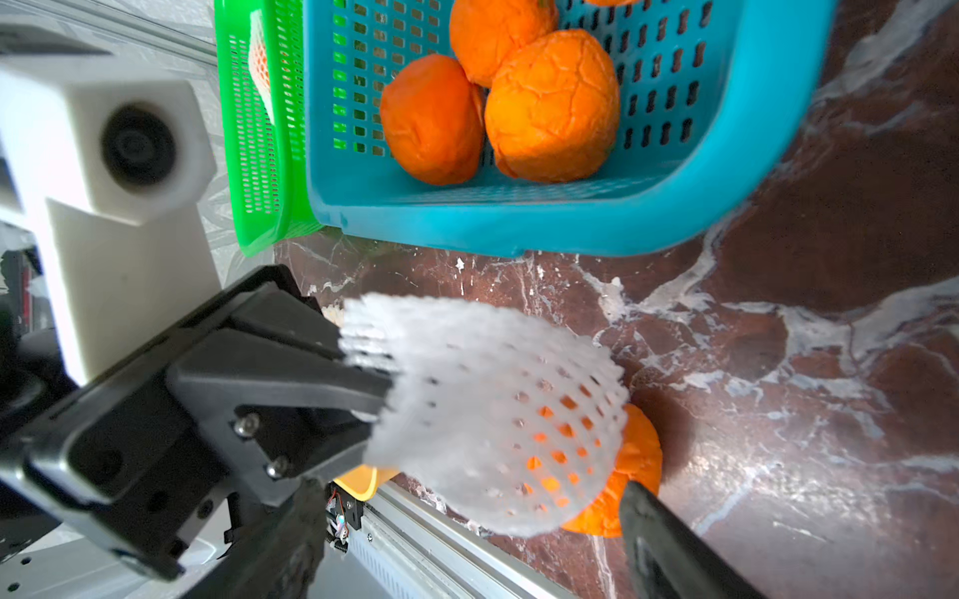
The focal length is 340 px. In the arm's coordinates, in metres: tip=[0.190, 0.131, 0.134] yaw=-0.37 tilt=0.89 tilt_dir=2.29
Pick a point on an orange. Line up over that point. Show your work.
Orange: pixel (638, 467)
Where the gripper would land: (647, 387)
Gap right in the image ≈ 0.010 m, ignoring height (the point only appears left of the landing spot because of the viewpoint)
Gap up in the image ≈ -0.025 m
Image right, in the arm's axes = (cos(yaw), sin(yaw)) = (cos(-0.37), sin(-0.37)) = (0.932, -0.362)
Image up, in the arm's axes = (-sin(yaw), cos(yaw)) = (0.362, 0.932)
Move = gap right × image right + gap up × image up = 0.010 × (0.932, -0.362) + (-0.025) × (0.362, 0.932) = (0.000, -0.027) m
Target = tip + move = (0.190, 0.131) + (0.000, -0.027) = (0.190, 0.104) m
Length of the move = √(0.000² + (-0.027)²) = 0.027 m
Lined up to begin with (within 0.02 m)? 0.027 ≥ 0.02, so no
